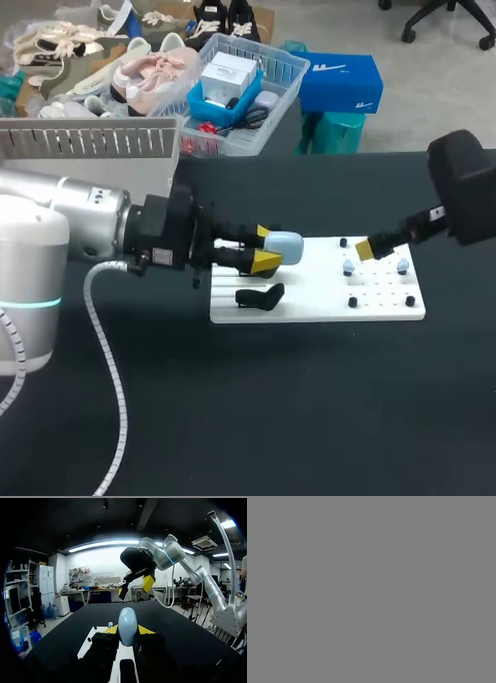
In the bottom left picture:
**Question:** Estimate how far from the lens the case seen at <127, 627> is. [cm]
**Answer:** 8.4 cm.

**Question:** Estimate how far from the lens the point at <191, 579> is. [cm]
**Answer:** 52.7 cm.

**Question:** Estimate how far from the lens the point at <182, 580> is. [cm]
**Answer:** 281.3 cm.

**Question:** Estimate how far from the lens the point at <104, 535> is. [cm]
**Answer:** 231.9 cm.

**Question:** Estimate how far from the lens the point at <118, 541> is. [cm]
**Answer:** 242.6 cm.

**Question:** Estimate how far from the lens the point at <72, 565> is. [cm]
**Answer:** 280.7 cm.

